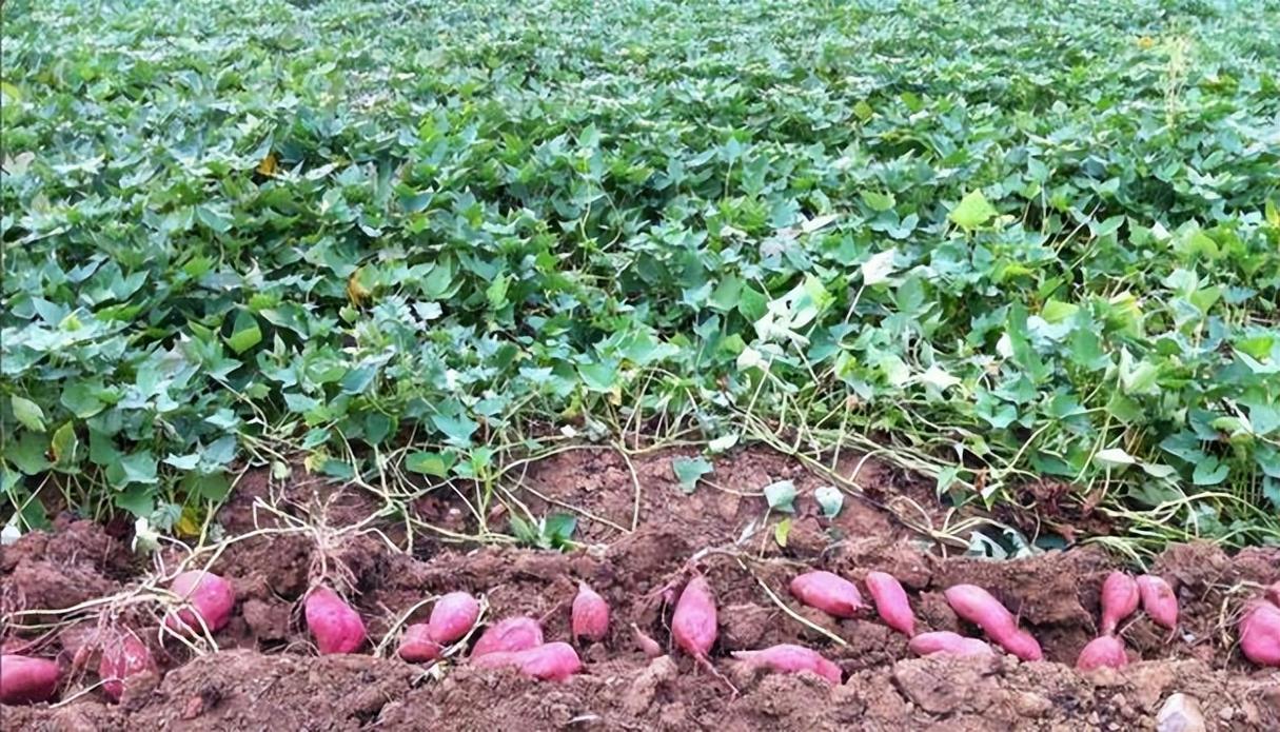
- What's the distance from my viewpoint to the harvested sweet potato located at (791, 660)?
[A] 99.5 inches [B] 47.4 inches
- [A] 99.5 inches
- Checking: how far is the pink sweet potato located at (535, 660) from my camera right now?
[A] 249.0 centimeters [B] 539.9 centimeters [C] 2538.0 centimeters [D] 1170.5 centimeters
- [A] 249.0 centimeters
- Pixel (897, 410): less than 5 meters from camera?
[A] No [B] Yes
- [B] Yes
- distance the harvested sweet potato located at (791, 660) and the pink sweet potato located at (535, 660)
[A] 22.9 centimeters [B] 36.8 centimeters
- [B] 36.8 centimeters
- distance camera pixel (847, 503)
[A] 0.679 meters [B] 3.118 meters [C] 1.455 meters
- [B] 3.118 meters
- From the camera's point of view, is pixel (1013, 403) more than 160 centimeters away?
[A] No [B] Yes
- [B] Yes
